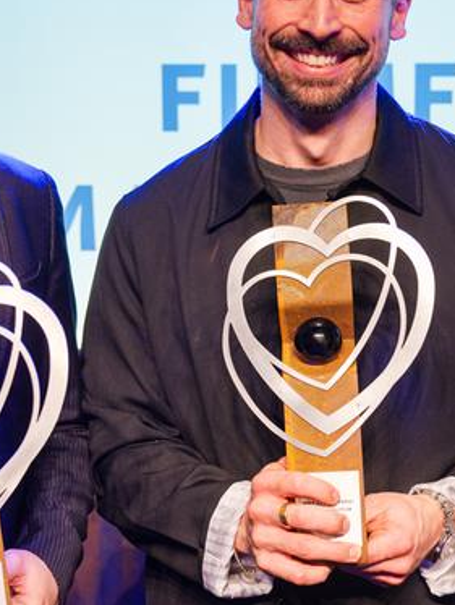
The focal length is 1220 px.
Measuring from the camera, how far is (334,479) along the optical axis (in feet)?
4.70

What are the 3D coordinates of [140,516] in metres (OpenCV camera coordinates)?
(-0.12, 0.28, 1.62)

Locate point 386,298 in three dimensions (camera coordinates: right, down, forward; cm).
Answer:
(21, -1, 161)

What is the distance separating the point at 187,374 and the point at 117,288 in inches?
6.3

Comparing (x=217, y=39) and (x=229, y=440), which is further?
(x=217, y=39)

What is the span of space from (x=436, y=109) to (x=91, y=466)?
46.2 inches

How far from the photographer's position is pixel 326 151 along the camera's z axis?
1.71 metres

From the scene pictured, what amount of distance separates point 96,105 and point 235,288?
3.86 ft

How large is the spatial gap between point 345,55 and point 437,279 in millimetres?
330

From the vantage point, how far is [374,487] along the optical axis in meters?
1.64

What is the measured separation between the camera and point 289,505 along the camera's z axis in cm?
143

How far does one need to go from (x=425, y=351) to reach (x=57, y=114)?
3.82 feet

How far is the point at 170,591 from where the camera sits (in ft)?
5.57

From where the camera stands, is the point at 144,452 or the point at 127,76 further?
the point at 127,76

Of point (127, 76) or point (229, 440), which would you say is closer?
point (229, 440)

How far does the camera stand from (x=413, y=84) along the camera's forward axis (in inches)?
98.4

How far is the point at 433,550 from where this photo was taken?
154cm

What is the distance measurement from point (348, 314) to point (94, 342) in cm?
45

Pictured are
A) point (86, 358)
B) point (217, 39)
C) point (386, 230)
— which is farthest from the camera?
point (217, 39)

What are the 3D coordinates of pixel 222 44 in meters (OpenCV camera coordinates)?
(-0.01, -0.53, 2.51)

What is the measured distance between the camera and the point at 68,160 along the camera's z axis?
2531 mm

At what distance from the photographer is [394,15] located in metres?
1.74

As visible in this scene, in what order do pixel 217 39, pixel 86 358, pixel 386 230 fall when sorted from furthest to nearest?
pixel 217 39, pixel 86 358, pixel 386 230
